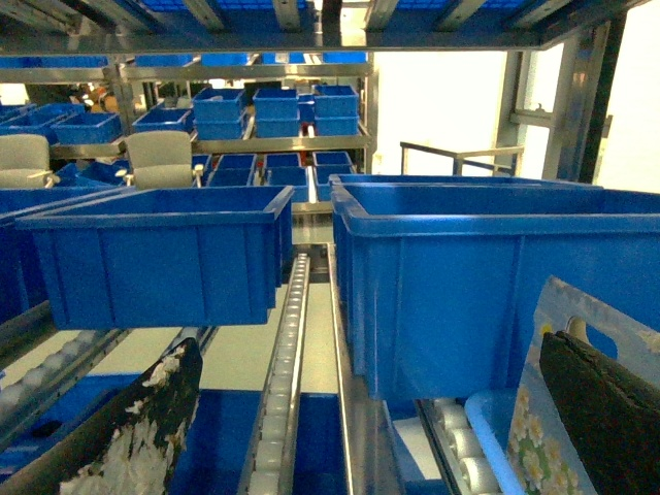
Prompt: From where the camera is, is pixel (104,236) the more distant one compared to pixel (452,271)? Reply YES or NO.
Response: YES.

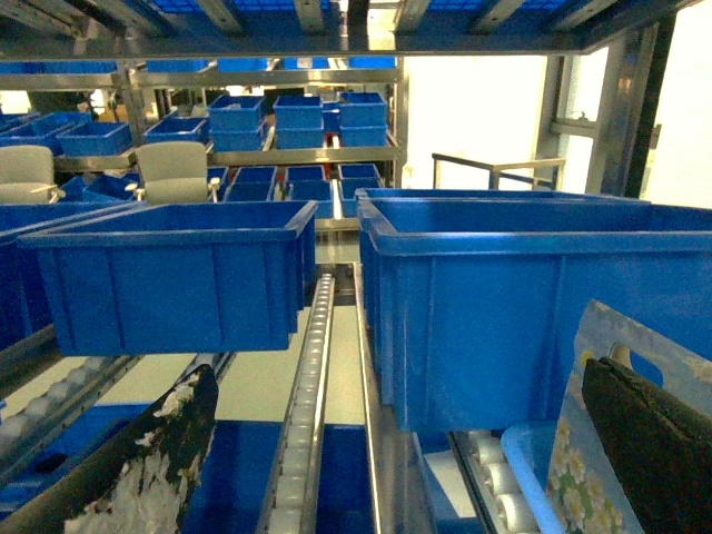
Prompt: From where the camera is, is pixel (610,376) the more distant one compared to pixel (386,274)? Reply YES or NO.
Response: NO.

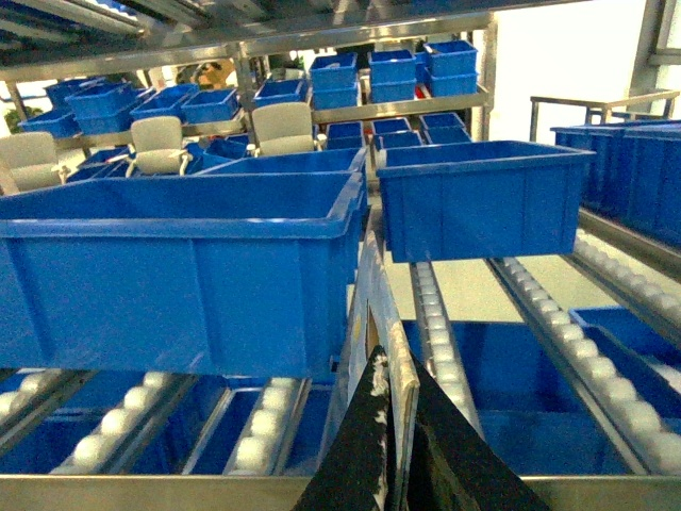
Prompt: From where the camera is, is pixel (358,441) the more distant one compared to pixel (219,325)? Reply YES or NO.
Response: NO.

